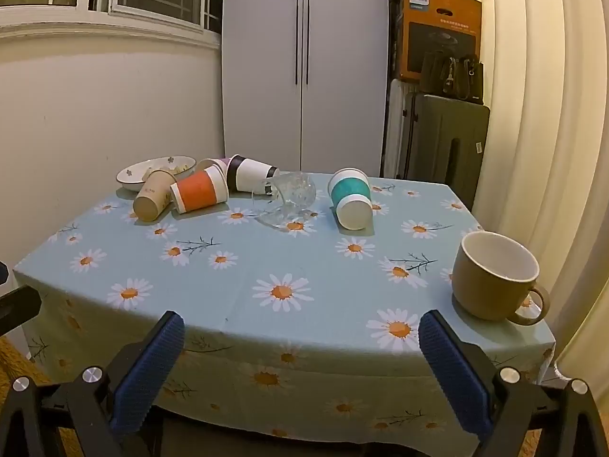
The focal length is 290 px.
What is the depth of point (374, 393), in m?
0.27
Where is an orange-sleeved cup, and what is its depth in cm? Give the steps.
Pixel: (203, 190)
Endpoints: (194, 172), (204, 207)
Size in pixels = √((204 - 194)² + (207 - 172)²) = 36 px
Physical size ≈ 6.4 cm
Distance from the camera = focal length · physical size / size in pixels = 290 · 6.4 / 36 = 51.6 cm
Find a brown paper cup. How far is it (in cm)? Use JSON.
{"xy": [153, 198], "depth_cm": 44.7}
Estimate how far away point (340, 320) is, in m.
0.28
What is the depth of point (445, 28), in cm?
104.1
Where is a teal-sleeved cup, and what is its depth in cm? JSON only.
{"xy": [349, 183], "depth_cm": 45.0}
